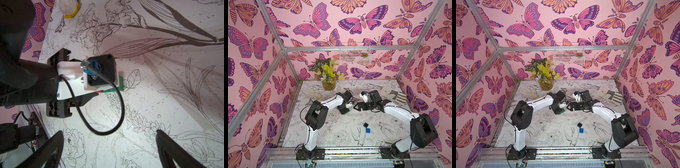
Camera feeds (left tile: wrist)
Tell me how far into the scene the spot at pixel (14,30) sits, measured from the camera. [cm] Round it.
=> 6 cm.
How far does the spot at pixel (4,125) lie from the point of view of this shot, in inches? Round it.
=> 13 in.
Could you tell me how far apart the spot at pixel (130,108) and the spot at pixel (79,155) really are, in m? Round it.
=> 0.21 m.
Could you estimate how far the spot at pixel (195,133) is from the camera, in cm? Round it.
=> 15 cm.
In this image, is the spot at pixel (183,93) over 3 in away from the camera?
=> Yes.
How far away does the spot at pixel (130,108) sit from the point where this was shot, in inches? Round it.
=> 8 in.
